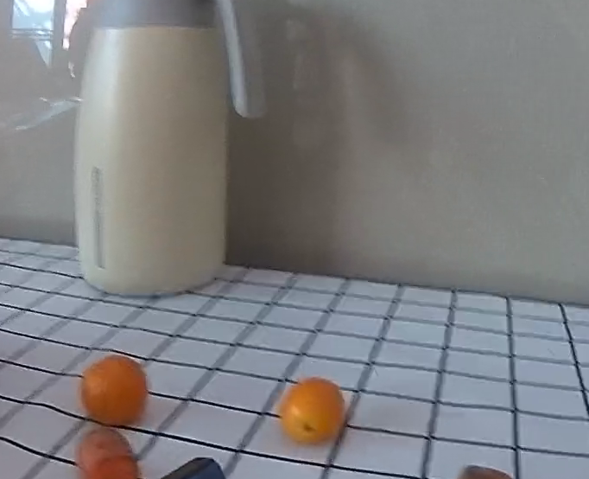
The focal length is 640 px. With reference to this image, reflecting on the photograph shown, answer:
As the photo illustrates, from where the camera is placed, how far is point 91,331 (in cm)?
46.1

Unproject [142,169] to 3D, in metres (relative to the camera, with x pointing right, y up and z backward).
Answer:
(-0.121, 0.056, -0.498)

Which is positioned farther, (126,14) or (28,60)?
(28,60)

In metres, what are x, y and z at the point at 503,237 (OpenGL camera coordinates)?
(0.189, 0.004, -0.566)

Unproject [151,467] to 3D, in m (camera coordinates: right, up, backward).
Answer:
(-0.075, -0.110, -0.305)

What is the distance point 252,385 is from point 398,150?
0.280m

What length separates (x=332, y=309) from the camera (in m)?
0.513

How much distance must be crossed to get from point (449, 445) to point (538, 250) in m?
0.291

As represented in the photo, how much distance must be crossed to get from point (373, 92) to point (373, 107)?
0.014 metres

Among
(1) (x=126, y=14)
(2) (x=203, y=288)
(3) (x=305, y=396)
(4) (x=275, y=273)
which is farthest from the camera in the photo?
(4) (x=275, y=273)

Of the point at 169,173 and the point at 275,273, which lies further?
the point at 275,273

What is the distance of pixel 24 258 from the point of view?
619 millimetres

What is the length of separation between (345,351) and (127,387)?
0.163 m

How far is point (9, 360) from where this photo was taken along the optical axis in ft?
1.350

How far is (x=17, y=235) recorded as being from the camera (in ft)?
2.389

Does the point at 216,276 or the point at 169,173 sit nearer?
the point at 169,173

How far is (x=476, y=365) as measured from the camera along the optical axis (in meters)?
0.416

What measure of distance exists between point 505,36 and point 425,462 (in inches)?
15.15

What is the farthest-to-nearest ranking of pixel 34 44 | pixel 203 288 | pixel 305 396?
pixel 34 44
pixel 203 288
pixel 305 396

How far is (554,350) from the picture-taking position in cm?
44.2

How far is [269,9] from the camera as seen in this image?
585mm

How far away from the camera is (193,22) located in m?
0.492

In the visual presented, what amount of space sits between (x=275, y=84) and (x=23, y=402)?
1.204 ft
